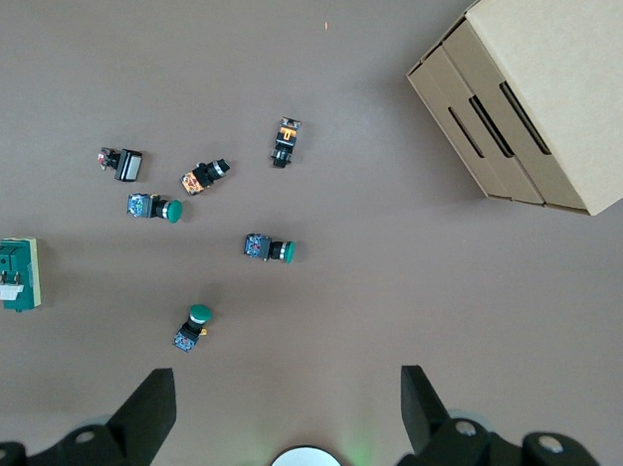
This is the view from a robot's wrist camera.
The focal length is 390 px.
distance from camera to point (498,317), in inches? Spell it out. Twenty-six inches
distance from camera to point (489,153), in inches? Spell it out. Twenty inches
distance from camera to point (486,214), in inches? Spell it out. Twenty-five inches
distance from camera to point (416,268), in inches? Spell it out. Twenty-six inches
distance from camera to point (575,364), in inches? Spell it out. Twenty-seven inches
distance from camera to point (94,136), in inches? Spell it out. Twenty-five inches
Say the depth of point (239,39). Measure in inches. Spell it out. Twenty-four inches
